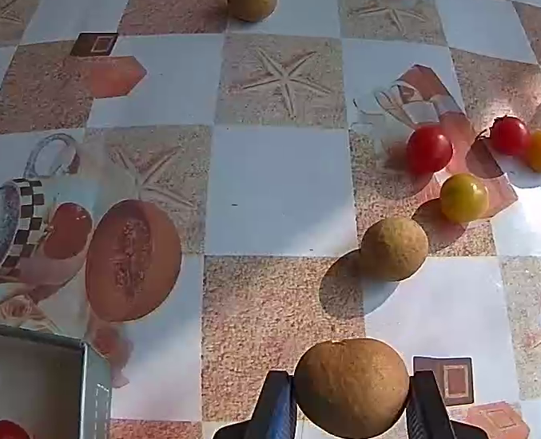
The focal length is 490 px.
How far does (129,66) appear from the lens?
0.809 ft

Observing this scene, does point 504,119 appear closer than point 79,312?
No

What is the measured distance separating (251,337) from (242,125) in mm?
100

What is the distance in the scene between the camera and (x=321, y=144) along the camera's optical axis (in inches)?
8.91

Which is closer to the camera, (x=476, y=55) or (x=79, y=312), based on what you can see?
(x=79, y=312)

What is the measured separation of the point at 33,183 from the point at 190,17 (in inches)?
5.03

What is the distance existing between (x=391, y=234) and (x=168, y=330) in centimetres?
9.3

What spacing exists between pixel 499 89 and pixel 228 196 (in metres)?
0.164

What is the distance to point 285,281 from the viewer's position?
0.195 metres

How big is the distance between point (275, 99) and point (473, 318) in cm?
13.8

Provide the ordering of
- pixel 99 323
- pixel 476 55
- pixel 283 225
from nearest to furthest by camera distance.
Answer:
pixel 99 323 < pixel 283 225 < pixel 476 55

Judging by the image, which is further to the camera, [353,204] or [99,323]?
[353,204]

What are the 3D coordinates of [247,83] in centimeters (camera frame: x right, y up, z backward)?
(-1.3, 6.8, -24.2)

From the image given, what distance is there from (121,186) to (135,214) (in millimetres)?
16

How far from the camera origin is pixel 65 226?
0.203 meters

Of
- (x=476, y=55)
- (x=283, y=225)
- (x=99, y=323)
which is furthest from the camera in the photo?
(x=476, y=55)

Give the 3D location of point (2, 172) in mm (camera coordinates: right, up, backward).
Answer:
(-132, 25, -216)

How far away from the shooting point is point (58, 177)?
21.4 cm

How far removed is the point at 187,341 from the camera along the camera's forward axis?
182mm

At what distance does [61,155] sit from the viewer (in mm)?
220

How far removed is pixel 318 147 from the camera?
22.6 cm

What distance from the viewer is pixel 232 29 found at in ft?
0.857

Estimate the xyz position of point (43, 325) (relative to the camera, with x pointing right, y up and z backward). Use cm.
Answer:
(-9.4, -4.0, -18.3)
